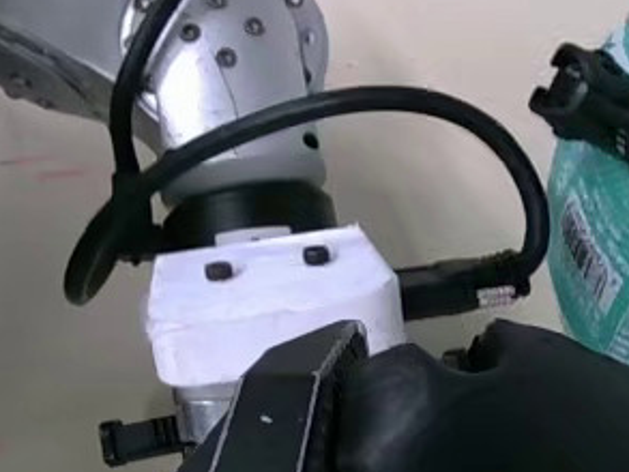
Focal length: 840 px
What's the z-distance of point x=44, y=33 from the camera?
A: 16.5 cm
B: 24.8 cm
B
What's the z-distance of point x=18, y=348 from the camera?
A: 61.9 cm
B: 28.7 cm
B
What's the z-distance of point x=496, y=359 from the camera?
A: 15.3 cm
B: 4.1 cm
C: 7.9 cm
D: 29.5 cm
C
